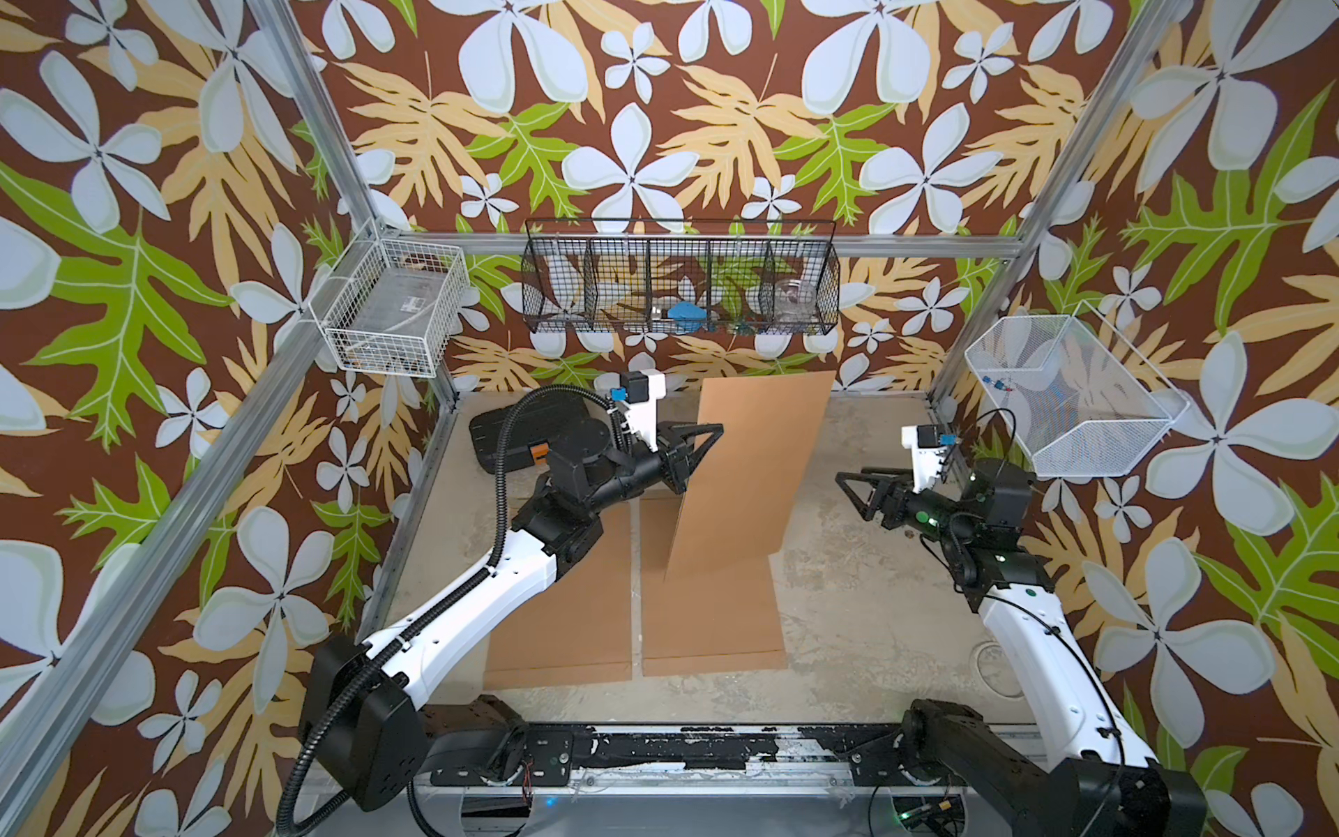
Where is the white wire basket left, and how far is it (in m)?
(418, 297), 0.887 m
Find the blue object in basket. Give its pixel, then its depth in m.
(688, 317), 0.958 m
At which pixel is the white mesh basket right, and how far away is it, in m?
(1062, 382), 0.871 m
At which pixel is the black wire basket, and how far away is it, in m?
(694, 277), 1.011 m
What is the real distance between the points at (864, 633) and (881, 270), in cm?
68.9
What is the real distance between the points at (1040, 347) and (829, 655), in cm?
67.4
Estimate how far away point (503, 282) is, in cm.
102.9
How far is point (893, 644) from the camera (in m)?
0.867
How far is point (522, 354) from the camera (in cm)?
118.7
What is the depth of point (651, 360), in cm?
119.8
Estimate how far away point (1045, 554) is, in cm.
91.7
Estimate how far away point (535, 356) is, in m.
1.187
